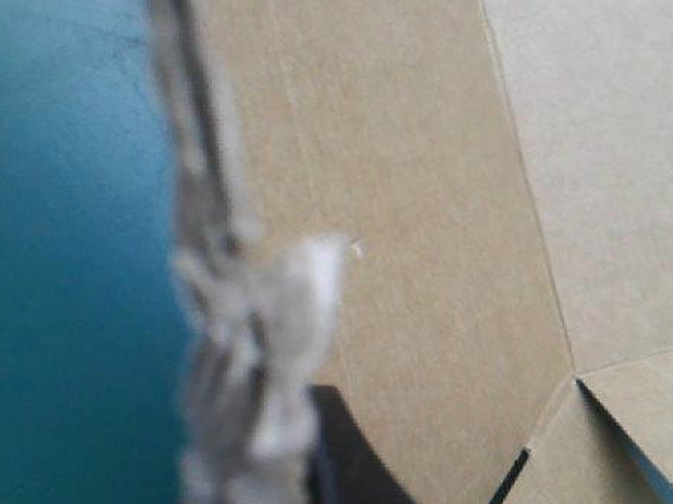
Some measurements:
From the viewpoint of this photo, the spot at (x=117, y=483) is 29.9 centimeters away.
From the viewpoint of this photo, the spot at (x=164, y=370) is 30.3 centimeters away.
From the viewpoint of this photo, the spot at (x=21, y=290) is 30.5 centimeters away.
